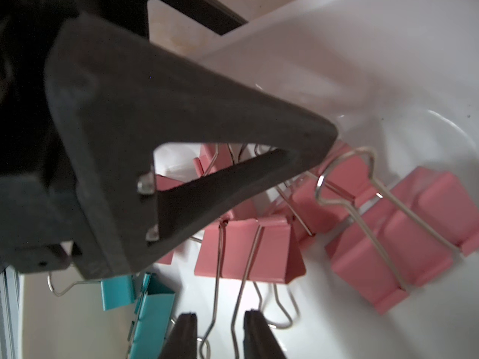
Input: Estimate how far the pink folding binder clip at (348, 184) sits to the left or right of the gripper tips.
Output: right by 5.8 cm
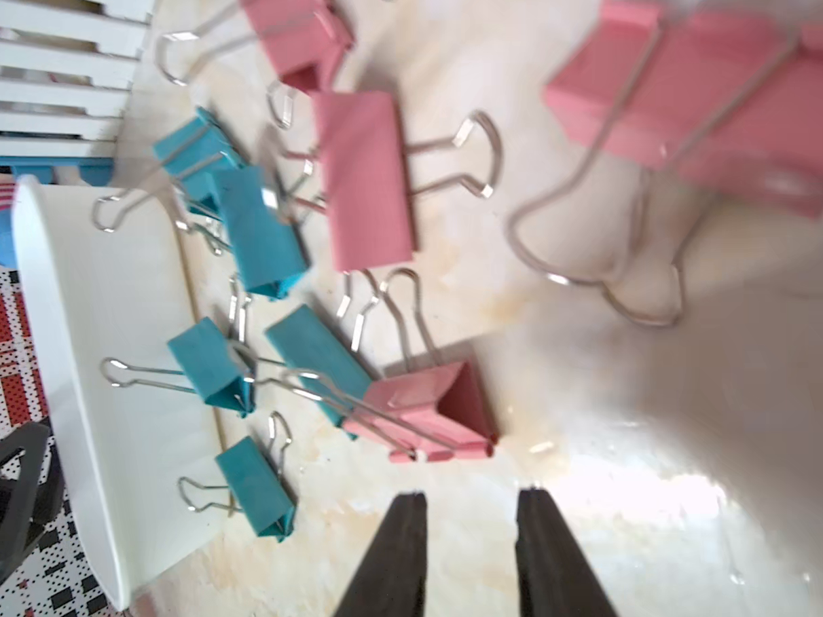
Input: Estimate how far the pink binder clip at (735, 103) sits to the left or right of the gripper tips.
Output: right by 4.2 cm
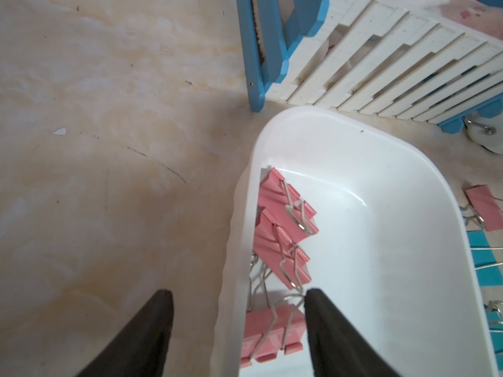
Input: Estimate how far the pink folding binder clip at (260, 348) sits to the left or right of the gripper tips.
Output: right by 1.6 cm
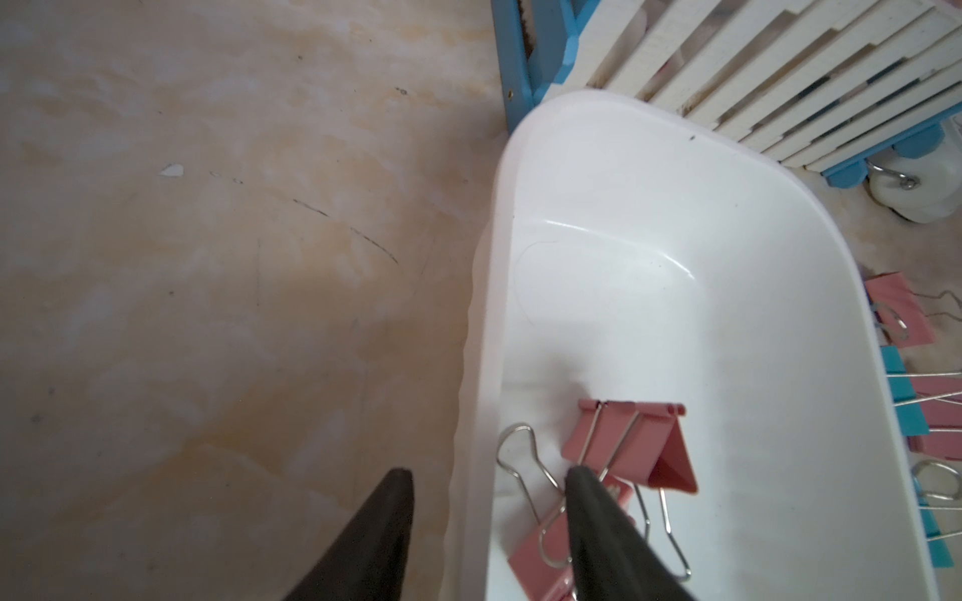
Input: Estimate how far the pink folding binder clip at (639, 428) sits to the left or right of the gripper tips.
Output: right by 5.4 cm
